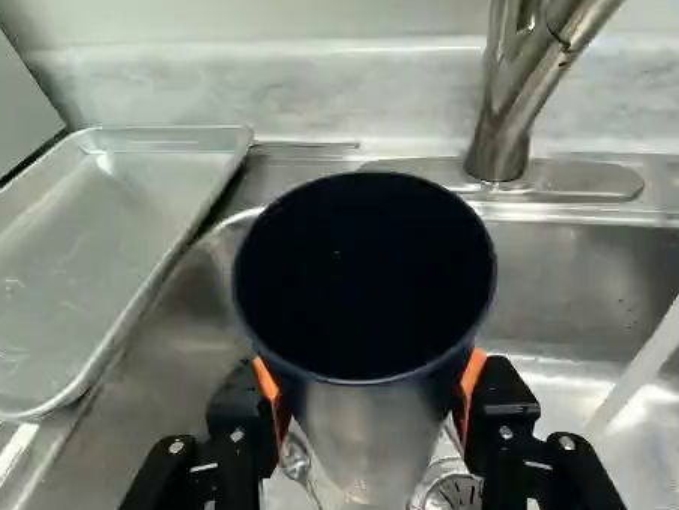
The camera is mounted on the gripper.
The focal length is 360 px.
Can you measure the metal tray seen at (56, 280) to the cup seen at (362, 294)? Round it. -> 29 centimeters.
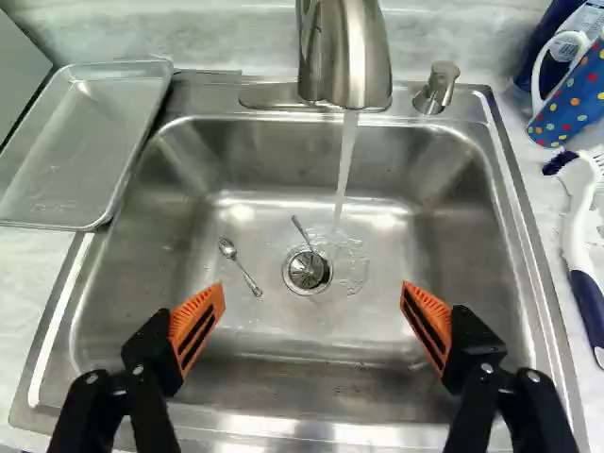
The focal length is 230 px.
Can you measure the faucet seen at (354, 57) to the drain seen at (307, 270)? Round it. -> 42 centimeters.
